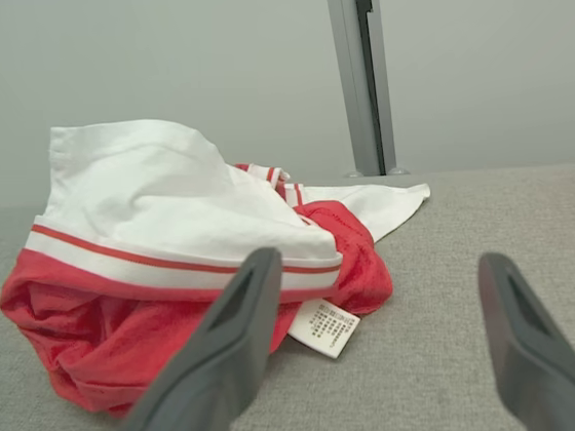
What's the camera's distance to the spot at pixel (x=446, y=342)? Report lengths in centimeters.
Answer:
Depth: 24.0 cm.
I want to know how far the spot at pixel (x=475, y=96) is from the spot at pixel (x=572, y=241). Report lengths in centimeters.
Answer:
About 41.5 cm apart.
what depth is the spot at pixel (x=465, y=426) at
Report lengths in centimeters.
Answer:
Roughly 19.8 cm.
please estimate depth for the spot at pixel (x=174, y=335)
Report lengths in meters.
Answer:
Approximately 0.231 m.
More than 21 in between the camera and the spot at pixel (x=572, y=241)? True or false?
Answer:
false
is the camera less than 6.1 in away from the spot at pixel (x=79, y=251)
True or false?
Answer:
false
